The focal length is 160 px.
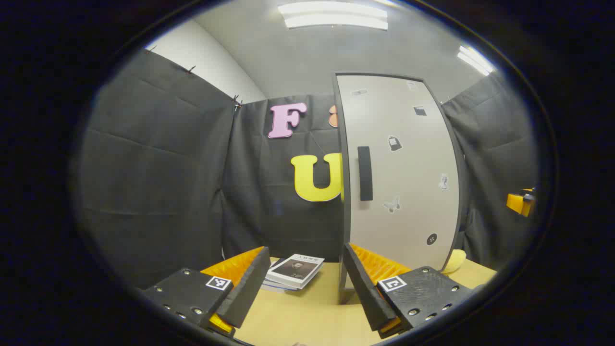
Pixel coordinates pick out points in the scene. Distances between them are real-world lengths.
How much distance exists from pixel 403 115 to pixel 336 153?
551 mm

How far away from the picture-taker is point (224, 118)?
1.046 metres

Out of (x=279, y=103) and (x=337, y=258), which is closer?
(x=337, y=258)

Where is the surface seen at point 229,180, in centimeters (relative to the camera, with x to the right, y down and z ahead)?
(-53.9, 5.0, 98.4)

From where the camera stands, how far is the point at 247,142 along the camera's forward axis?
1.064m

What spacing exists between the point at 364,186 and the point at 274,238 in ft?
2.551

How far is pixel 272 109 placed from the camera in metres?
1.104

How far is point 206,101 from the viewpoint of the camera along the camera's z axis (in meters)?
0.850

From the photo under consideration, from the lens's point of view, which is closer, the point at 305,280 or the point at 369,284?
the point at 369,284

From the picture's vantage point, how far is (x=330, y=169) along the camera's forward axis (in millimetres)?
903

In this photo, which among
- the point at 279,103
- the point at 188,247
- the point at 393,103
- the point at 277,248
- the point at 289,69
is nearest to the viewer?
the point at 393,103

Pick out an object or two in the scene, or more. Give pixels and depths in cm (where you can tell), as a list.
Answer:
- black vertical handle [365, 173]: 36.0 cm
- wooden table [307, 317]

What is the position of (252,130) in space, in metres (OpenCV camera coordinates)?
(-0.419, -0.385, 1.083)

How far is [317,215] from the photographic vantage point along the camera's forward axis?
2.872ft

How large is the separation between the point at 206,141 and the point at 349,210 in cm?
101.8

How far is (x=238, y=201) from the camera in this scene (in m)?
0.954

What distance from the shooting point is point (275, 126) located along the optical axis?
1.065m

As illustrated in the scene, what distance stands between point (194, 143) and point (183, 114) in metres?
0.247
